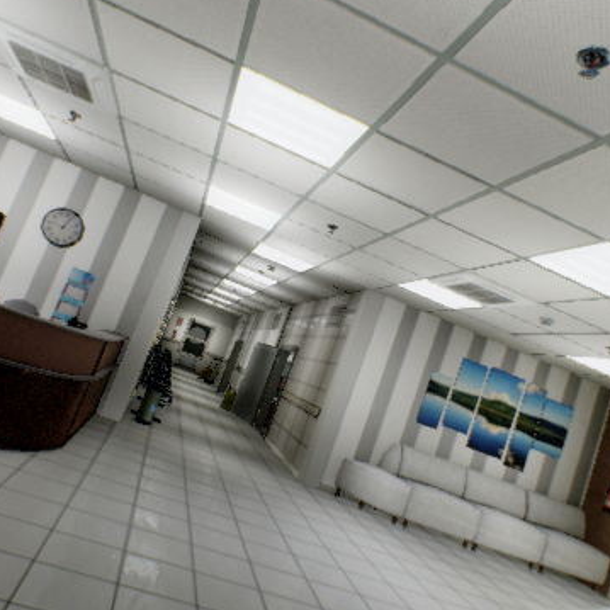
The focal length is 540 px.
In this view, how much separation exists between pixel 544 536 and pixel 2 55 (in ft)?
31.1

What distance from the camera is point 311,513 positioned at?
6.81 metres

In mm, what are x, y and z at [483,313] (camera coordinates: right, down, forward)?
(2534, 119, 7824)

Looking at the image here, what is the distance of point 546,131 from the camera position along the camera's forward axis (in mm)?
3093

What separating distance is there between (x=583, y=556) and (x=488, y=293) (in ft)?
17.0

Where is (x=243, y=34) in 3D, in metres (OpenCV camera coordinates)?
(-0.37, -1.61, 3.23)

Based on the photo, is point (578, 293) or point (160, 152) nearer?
point (578, 293)

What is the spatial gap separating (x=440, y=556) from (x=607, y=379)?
4372 mm

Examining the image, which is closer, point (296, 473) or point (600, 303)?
point (600, 303)

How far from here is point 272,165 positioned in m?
5.11

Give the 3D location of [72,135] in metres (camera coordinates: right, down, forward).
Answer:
(-2.82, -2.05, 6.49)

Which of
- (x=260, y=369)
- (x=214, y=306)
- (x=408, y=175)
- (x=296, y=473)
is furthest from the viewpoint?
(x=214, y=306)

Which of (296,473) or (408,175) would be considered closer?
(408,175)

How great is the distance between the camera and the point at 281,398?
1202 cm

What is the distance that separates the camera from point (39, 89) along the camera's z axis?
5333 mm

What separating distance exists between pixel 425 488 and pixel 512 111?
6.63 m

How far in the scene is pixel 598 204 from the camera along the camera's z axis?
3.68m

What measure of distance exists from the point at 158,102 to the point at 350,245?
10.1 ft

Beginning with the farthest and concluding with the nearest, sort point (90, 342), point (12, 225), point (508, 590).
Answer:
point (12, 225) → point (508, 590) → point (90, 342)

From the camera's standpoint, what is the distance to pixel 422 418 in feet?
29.9

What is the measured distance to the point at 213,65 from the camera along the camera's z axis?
3678mm

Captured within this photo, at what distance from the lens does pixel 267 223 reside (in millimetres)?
7243

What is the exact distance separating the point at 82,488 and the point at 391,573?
317cm
